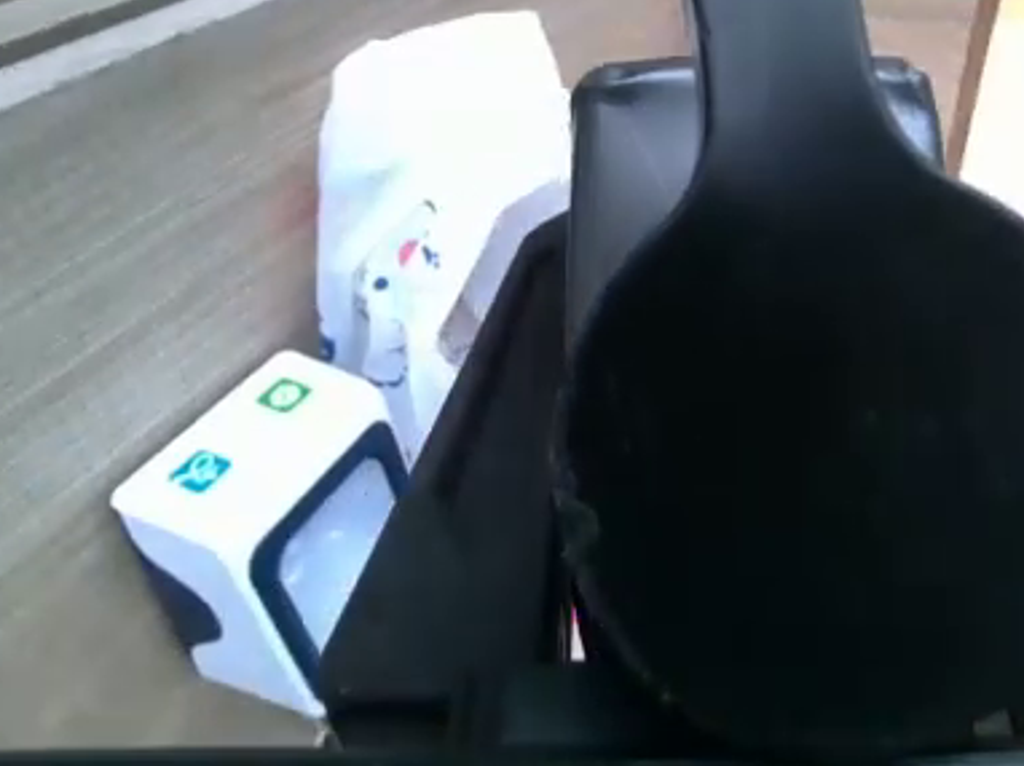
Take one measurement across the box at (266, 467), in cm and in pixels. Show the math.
Physical span ≈ 13.3 cm
Opposite edges: (196, 664), (306, 356)
Apparent span = √((306 - 196)² + (664 - 356)²) = 327 px
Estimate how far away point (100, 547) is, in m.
0.31
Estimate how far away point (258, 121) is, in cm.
33.3
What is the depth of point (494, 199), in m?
0.36
